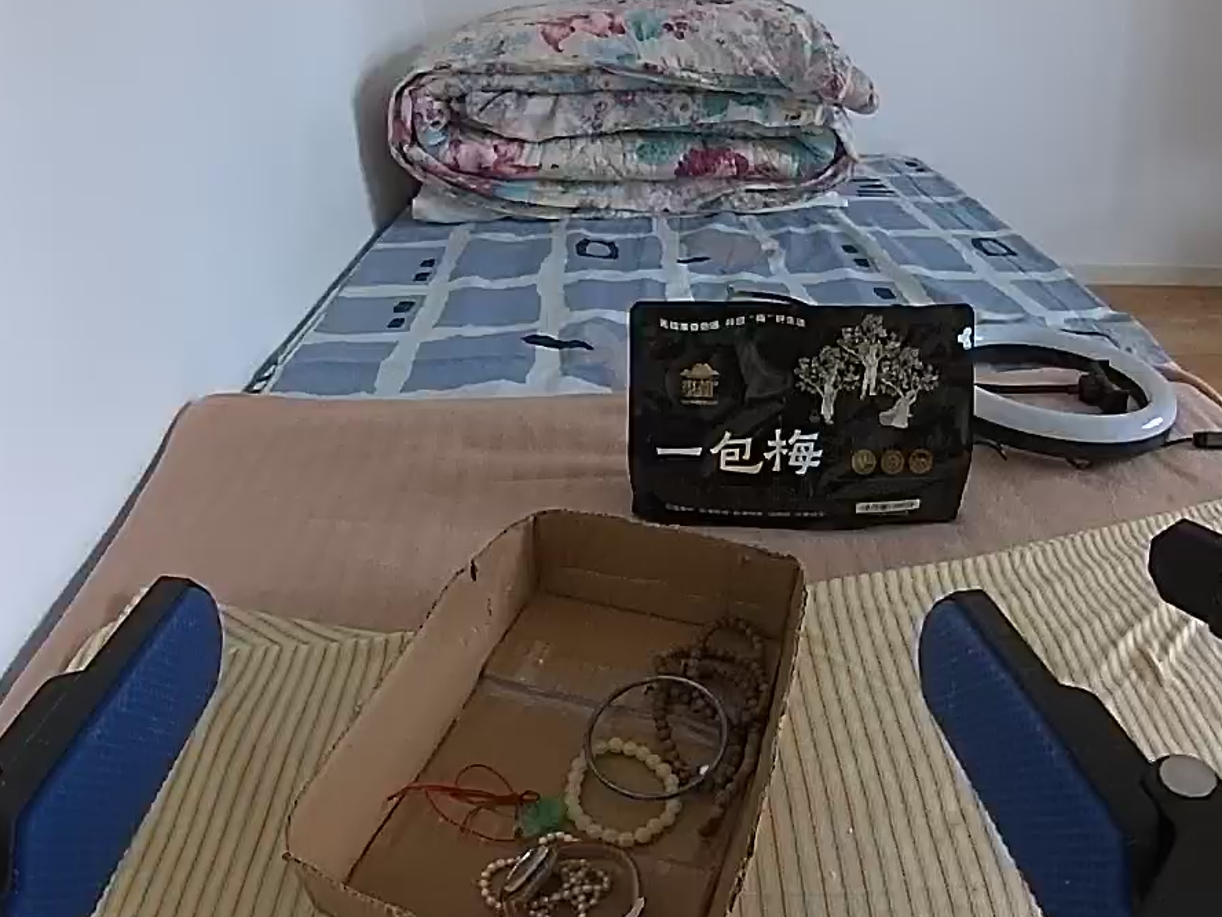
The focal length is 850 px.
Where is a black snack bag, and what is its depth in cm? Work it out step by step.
Position in the image: (768, 409)
Opposite edges: (798, 526), (801, 303)
Size in the image = √((801 - 798)² + (526 - 303)²) = 223 px
Physical size ≈ 15.1 cm
Distance from the camera = focal length × physical size / size in the image = 850 × 15.1 / 223 = 57.6 cm
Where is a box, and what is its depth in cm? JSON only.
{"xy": [562, 609], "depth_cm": 48.8}
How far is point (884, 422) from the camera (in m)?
0.537
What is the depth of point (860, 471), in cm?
53.9
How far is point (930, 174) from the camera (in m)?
1.510
